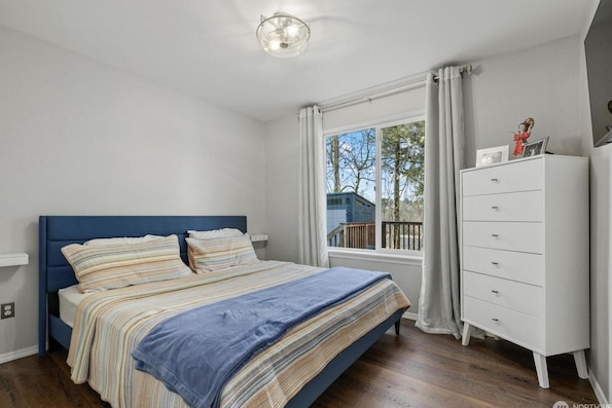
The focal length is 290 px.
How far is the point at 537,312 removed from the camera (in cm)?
190

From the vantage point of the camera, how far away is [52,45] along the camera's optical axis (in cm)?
242

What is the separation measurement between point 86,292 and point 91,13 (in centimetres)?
196

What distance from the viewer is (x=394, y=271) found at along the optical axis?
10.6ft

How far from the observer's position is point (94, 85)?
2.63m

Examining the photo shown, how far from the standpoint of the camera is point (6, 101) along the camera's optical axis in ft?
7.17

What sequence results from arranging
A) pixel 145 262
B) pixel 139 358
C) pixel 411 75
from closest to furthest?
pixel 139 358 < pixel 145 262 < pixel 411 75

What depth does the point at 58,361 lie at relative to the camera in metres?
2.16

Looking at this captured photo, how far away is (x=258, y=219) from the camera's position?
4262 mm

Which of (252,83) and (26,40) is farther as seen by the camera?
(252,83)

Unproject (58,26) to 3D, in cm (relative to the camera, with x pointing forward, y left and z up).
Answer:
(218, 185, 133)

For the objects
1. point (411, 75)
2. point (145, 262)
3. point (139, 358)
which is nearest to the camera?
point (139, 358)

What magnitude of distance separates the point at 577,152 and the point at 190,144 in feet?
12.0

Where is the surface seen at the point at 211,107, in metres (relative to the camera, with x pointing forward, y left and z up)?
(3.65, 1.18, 1.21)

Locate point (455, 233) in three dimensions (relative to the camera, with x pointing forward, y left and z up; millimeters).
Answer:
(2683, -1376, -276)

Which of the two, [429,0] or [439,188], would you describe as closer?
[429,0]

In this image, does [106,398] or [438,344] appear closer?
[106,398]

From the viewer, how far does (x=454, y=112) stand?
271 cm

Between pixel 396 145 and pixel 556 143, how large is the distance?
4.67 feet

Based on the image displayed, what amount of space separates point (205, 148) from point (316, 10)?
2.12m

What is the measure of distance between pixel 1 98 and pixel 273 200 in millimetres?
2861

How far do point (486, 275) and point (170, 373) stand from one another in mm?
2232

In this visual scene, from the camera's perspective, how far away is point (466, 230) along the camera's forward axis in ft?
7.98
